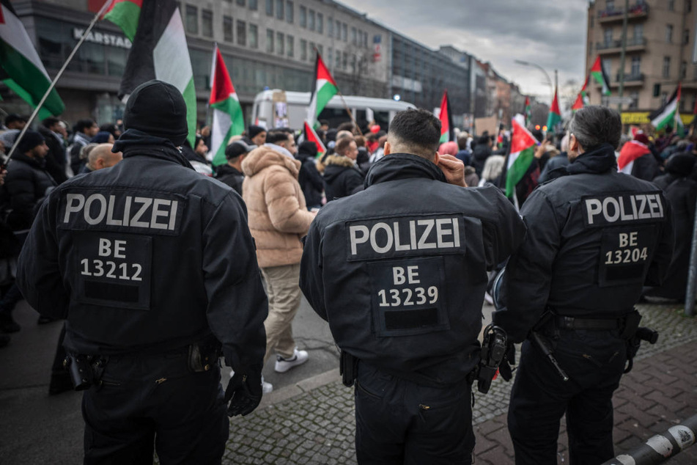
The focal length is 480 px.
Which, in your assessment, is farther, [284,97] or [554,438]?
[284,97]

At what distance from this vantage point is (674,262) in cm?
618

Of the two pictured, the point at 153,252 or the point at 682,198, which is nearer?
the point at 153,252

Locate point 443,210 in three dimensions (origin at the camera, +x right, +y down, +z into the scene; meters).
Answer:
(0.39, -0.09, 1.98)

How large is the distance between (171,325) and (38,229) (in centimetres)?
77

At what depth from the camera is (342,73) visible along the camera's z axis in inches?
2020

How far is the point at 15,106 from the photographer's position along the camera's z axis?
24.5 meters

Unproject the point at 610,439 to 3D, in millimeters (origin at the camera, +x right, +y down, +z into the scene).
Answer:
(1449, 1144, 2629)

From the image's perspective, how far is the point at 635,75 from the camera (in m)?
47.9

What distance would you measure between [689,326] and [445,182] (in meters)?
4.90

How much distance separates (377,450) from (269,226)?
7.88ft

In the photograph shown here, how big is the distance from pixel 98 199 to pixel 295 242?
217 cm

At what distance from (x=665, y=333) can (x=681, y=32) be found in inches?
2182

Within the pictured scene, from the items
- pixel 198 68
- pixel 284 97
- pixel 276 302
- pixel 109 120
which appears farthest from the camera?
pixel 198 68

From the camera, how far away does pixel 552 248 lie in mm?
2439

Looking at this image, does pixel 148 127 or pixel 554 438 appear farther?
pixel 554 438

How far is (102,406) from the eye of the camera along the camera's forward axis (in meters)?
2.11

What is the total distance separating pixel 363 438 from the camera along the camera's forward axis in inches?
83.0

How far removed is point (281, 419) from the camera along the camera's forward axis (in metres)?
3.54

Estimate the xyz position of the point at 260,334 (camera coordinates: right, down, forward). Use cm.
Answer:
(-40, 47, 217)

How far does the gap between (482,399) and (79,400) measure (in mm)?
3268

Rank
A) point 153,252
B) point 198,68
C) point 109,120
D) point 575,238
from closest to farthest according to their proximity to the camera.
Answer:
point 153,252 < point 575,238 < point 109,120 < point 198,68

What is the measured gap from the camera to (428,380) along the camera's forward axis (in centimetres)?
198
